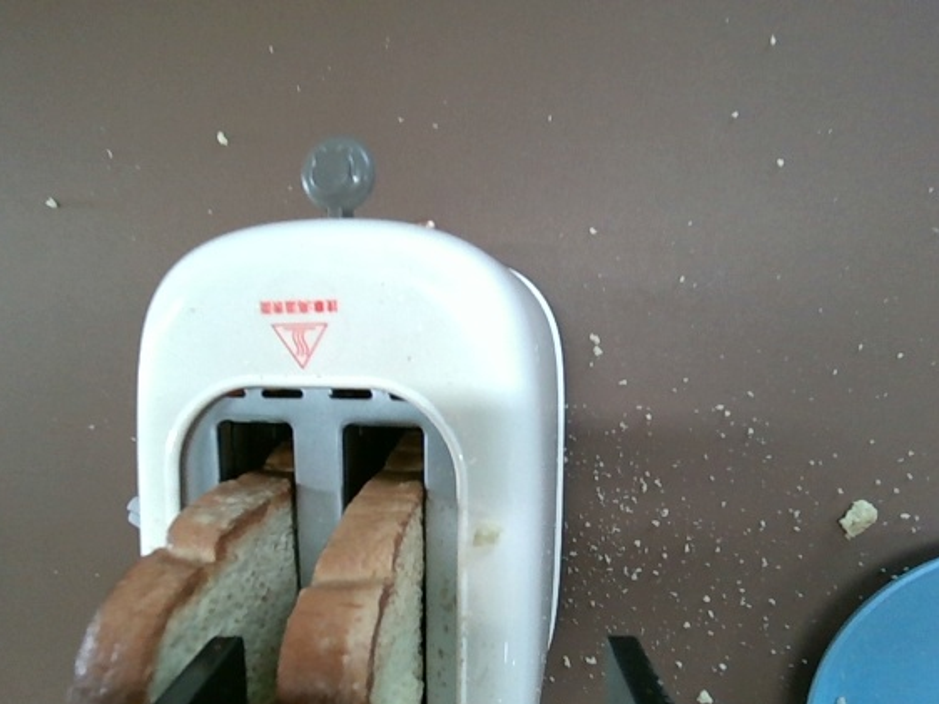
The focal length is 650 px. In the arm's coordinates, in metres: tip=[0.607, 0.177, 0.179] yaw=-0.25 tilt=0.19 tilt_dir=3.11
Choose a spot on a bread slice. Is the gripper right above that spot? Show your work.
Bread slice: pixel (363, 644)
Where the gripper would land: (426, 653)
Error right in the image ≈ -0.005 m
Error up in the image ≈ 0.017 m
Image right, in the arm's axes = (cos(yaw), sin(yaw)) = (cos(-0.25), sin(-0.25)) = (0.969, -0.247)
Image up, in the arm's axes = (-sin(yaw), cos(yaw)) = (0.247, 0.969)
Move = error right * image right + error up * image up = -0.005 * (0.969, -0.247) + 0.017 * (0.247, 0.969) = (-0.001, 0.018) m
New position = tip + move = (0.607, 0.177) + (-0.001, 0.018) = (0.606, 0.195) m
Length of the move = sqrt((-0.001)^2 + 0.018^2) = 0.018 m
Lined up (within 0.02 m)? 0.018 < 0.02, so yes
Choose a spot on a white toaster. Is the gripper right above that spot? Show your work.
White toaster: pixel (353, 362)
Where the gripper would land: (426, 653)
Error right in the image ≈ -0.027 m
Error up in the image ≈ 0.073 m
Image right, in the arm's axes = (cos(yaw), sin(yaw)) = (cos(-0.25), sin(-0.25)) = (0.969, -0.247)
Image up, in the arm's axes = (-sin(yaw), cos(yaw)) = (0.247, 0.969)
Move = error right * image right + error up * image up = -0.027 * (0.969, -0.247) + 0.073 * (0.247, 0.969) = (-0.008, 0.077) m
New position = tip + move = (0.607, 0.177) + (-0.008, 0.077) = (0.599, 0.254) m
Length of the move = sqrt((-0.008)^2 + 0.077^2) = 0.077 m
Lined up (within 0.02 m)? 0.077 >= 0.02, so no
